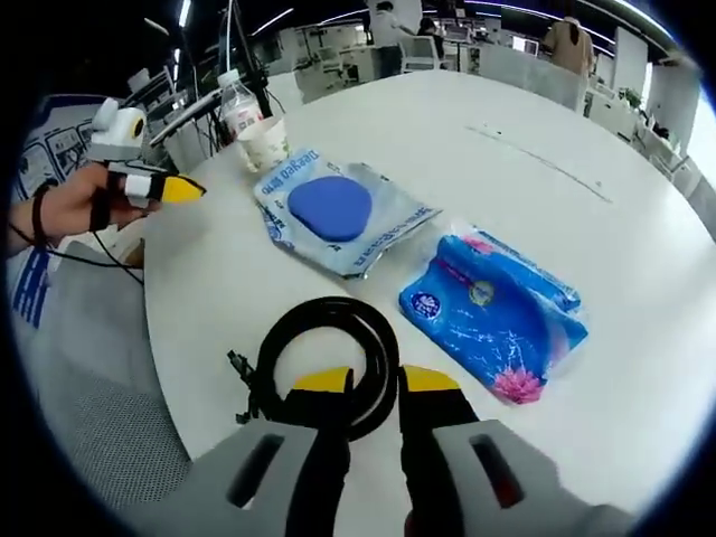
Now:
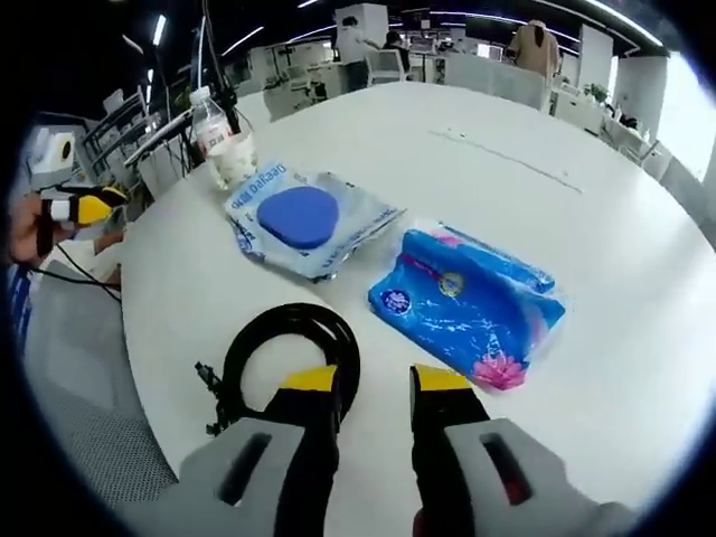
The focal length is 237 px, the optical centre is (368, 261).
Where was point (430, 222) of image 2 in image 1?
[464, 225]
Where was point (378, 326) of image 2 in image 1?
[407, 328]
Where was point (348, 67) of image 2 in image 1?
[381, 51]
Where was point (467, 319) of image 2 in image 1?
[493, 330]
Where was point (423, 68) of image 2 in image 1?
[457, 57]
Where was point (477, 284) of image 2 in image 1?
[506, 295]
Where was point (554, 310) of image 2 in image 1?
[577, 331]
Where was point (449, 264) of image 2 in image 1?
[481, 273]
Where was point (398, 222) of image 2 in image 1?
[433, 222]
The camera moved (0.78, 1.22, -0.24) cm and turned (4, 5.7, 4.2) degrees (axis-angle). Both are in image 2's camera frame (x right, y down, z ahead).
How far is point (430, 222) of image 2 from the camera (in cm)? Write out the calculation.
Match in image 1: (464, 225)
Lens distortion: too large to triangulate
Depth ≈ 22.7 cm
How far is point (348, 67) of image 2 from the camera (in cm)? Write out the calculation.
Match in image 1: (381, 51)
Lens distortion: too large to triangulate
Depth ≈ 268.1 cm
